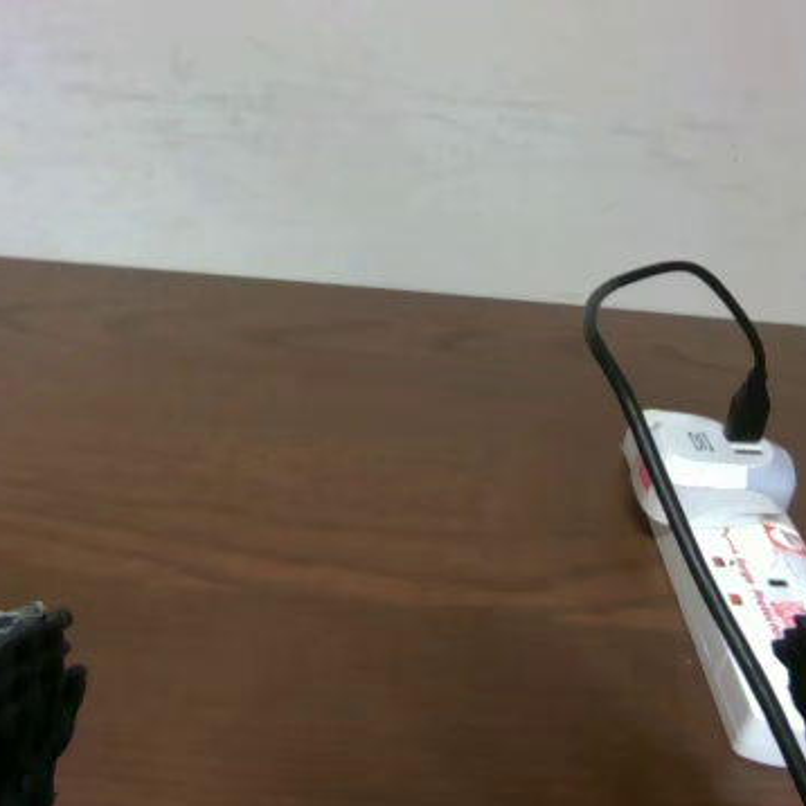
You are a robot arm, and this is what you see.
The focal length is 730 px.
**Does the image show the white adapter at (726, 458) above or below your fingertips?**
Above

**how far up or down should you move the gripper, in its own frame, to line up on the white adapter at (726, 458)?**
Down 10.6 cm

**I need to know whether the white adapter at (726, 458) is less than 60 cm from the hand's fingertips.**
Yes

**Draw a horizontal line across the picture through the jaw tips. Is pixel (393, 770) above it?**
No

